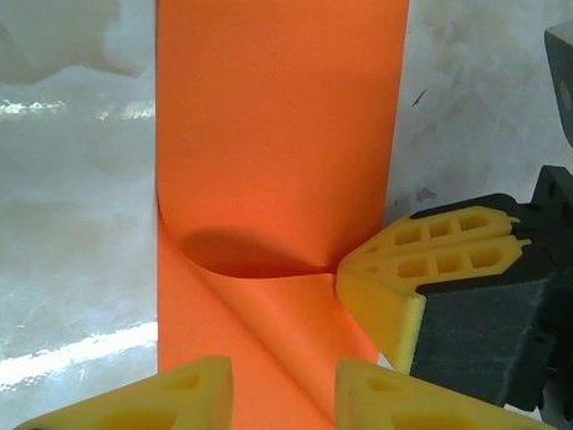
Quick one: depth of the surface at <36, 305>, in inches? 5.0 inches
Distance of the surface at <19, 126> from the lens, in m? 0.115 meters
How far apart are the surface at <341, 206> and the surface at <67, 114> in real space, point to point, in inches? 4.0 inches
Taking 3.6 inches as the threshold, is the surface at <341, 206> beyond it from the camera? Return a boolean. true
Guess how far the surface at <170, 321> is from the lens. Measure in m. 0.151 meters
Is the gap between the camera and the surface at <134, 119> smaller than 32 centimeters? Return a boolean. true
